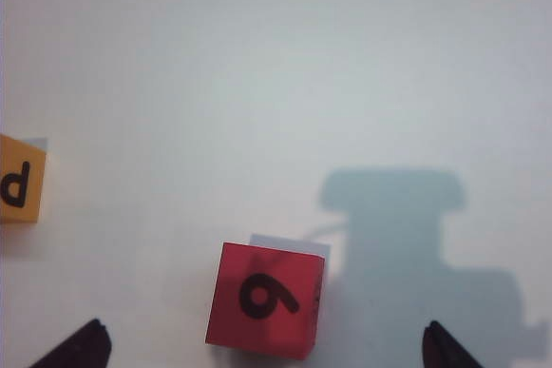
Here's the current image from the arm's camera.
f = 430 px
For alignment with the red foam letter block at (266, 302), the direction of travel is left.
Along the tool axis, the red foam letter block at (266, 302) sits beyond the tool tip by 8.8 centimetres.
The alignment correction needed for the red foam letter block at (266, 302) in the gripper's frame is 1.4 centimetres to the left and 9.0 centimetres down.
